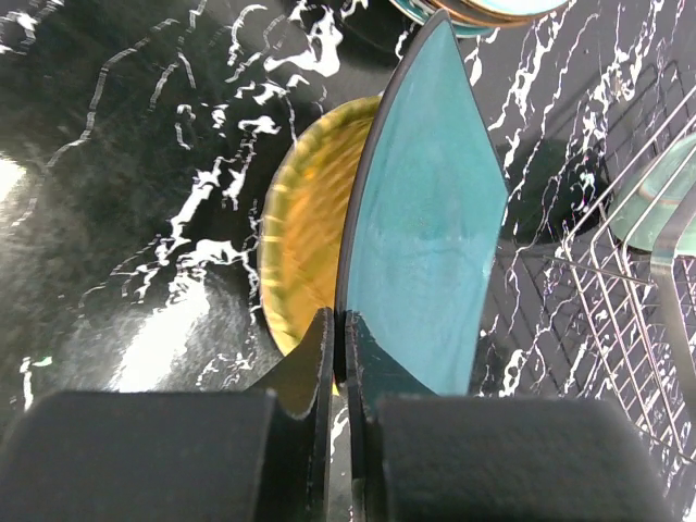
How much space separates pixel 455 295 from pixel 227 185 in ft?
0.482

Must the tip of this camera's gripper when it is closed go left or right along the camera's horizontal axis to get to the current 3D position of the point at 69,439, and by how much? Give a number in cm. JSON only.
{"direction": "left", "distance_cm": 1.9}

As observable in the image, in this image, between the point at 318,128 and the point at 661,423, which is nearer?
the point at 318,128

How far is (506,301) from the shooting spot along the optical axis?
0.376 metres

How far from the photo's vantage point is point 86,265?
208 millimetres

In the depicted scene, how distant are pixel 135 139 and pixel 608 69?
1.424ft

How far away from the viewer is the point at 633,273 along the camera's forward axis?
48.6 cm

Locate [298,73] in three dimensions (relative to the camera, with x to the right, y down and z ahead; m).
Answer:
(-0.030, -0.114, 0.252)

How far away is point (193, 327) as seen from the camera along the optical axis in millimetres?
239

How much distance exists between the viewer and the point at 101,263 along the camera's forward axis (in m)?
0.212

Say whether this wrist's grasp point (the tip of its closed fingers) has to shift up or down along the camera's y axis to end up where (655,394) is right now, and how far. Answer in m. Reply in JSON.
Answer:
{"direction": "down", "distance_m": 0.152}

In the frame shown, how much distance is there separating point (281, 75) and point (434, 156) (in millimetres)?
109

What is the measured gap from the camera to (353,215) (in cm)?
14.6

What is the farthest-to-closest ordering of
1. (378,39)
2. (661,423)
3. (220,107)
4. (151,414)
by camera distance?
(661,423) → (378,39) → (220,107) → (151,414)

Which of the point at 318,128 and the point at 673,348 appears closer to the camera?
the point at 318,128

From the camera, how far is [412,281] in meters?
0.202

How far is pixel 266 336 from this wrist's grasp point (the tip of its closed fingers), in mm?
127

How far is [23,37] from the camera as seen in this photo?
18.5 centimetres

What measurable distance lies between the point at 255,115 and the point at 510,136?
0.220m

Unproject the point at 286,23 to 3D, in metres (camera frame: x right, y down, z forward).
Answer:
(-0.037, -0.140, 0.244)

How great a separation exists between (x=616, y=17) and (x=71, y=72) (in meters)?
0.468

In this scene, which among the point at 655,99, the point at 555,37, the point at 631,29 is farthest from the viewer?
the point at 655,99

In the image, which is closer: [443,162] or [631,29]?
[443,162]

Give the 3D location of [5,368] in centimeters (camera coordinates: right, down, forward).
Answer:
(-16.1, 4.8, 19.7)

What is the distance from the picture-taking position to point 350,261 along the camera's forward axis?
145 mm

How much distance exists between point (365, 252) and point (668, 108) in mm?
513

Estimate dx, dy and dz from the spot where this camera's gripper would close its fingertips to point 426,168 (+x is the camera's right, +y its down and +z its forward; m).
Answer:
(0.038, -0.065, 0.049)
